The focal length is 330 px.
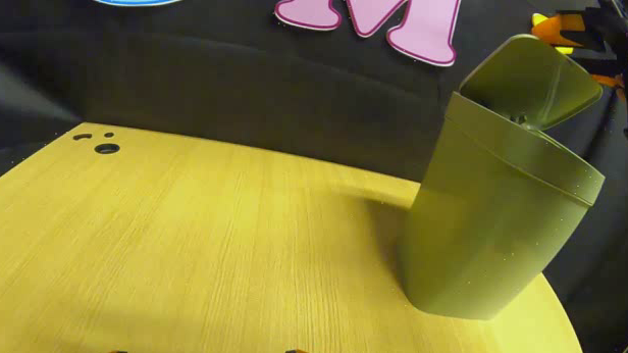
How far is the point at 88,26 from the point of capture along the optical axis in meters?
0.473

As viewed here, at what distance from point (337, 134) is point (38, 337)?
0.654 metres

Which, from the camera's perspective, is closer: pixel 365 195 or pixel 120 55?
pixel 120 55

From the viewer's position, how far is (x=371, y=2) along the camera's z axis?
523mm

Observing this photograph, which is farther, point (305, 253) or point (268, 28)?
point (268, 28)

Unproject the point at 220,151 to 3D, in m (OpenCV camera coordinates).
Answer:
(-0.206, -0.066, 0.710)

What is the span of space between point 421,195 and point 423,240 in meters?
0.085

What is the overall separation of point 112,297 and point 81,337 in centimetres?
6.7

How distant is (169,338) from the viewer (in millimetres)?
258

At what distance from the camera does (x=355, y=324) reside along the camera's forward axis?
35.1 cm

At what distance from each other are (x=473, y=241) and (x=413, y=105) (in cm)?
39.4

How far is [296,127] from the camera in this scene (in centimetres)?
68.1

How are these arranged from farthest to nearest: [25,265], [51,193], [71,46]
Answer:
[71,46] > [51,193] > [25,265]

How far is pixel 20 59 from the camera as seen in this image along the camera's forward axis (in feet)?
1.520

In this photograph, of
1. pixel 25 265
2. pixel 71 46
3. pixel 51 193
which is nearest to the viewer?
pixel 25 265

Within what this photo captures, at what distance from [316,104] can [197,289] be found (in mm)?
469

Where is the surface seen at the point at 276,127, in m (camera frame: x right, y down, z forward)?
(-0.074, -0.118, 0.677)

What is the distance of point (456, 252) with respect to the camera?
0.356 meters

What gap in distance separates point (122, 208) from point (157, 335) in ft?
0.822

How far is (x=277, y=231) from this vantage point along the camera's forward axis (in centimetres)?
48.9

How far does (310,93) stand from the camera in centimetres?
63.9

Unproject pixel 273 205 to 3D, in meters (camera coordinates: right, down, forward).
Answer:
(-0.068, 0.056, 0.554)
